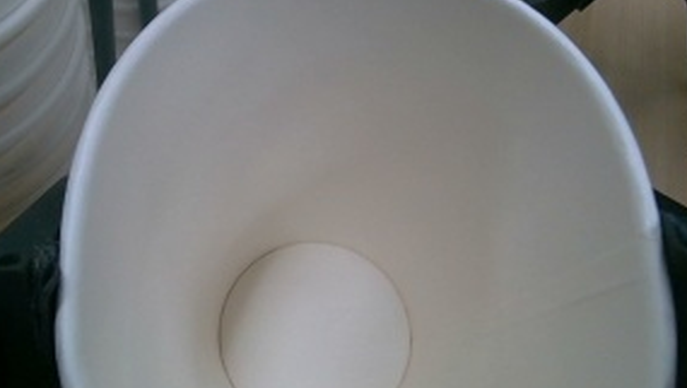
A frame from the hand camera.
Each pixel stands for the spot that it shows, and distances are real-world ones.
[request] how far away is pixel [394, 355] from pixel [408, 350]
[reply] Approximately 0.4 cm
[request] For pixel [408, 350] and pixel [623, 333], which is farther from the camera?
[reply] Pixel [408, 350]
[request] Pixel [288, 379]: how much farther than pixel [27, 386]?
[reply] Approximately 8.7 cm
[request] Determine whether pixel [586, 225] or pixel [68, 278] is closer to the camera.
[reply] Pixel [68, 278]
